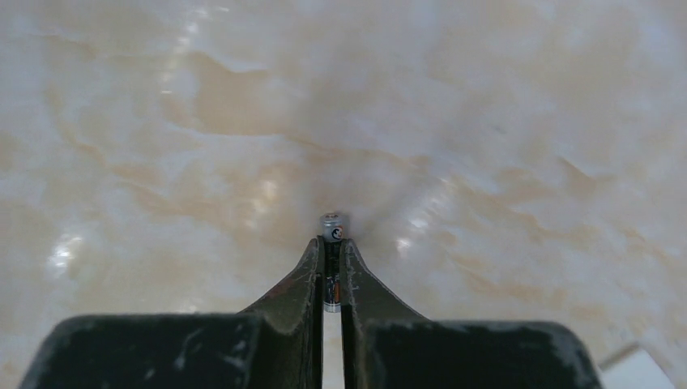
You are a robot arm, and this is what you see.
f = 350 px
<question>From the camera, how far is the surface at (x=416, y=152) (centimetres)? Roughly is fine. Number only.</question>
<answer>14</answer>
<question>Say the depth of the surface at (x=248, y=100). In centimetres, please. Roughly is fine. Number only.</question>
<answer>13</answer>
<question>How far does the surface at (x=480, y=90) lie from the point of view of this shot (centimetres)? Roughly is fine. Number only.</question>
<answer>13</answer>
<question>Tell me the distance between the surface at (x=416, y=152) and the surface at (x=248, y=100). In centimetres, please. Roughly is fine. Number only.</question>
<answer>7</answer>
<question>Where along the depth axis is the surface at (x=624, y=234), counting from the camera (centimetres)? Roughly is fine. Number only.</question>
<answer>15</answer>
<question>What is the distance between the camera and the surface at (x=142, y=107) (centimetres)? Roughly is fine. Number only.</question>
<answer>13</answer>
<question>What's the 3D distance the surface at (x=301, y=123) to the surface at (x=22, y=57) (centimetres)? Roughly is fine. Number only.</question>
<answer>11</answer>
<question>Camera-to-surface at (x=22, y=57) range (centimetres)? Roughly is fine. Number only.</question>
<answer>13</answer>
